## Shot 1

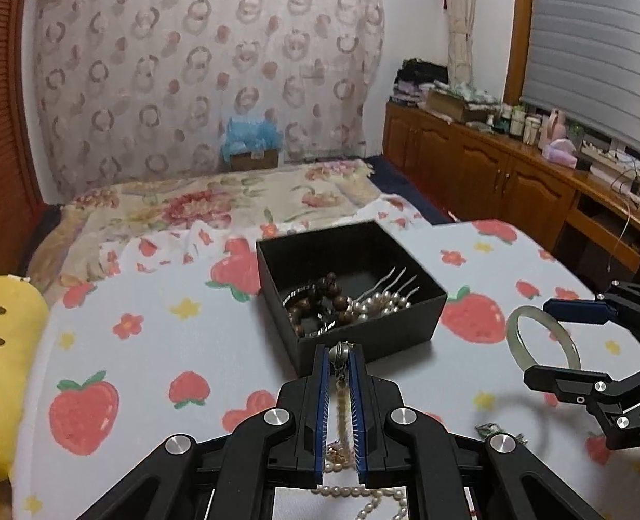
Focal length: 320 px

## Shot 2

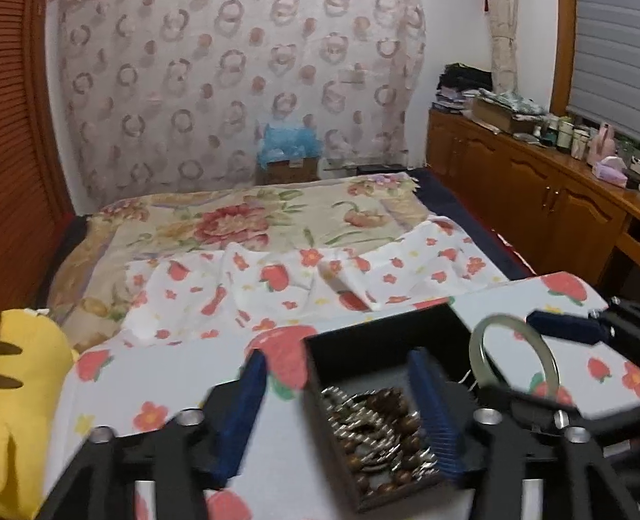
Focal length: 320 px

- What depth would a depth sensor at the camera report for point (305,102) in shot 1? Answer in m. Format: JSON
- {"result_m": 1.951}
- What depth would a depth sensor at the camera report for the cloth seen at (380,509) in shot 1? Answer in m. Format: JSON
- {"result_m": 0.156}
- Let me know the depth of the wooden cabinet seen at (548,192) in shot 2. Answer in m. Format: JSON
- {"result_m": 1.176}
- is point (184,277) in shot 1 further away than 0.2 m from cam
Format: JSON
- {"result": true}
